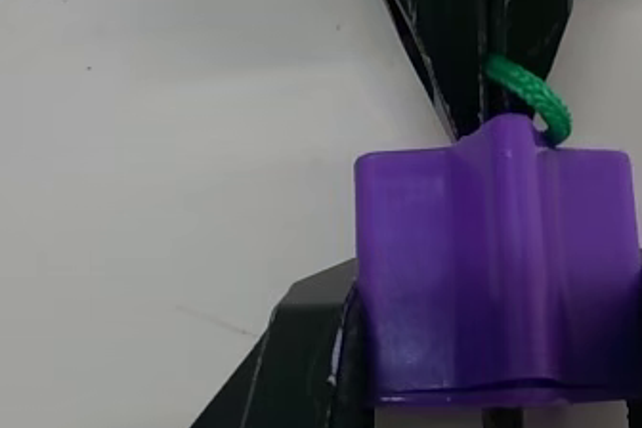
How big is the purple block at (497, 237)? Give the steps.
Real size ≈ 3.0 cm
Edge pixels: (493, 119), (505, 406)
Size in pixels = √((505 − 493)² + (406 − 119)²) = 287 px
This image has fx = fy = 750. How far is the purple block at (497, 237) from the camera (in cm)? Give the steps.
Distance from the camera = focal length × real size / size in pixels = 750 × 3.0 / 287 = 7.8 cm
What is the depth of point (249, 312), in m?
0.10
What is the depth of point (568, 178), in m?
0.08
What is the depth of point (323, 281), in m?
0.09
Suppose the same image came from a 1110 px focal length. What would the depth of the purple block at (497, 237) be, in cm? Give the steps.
Distance from the camera = focal length × real size / size in pixels = 1110 × 3.0 / 287 = 11.6 cm
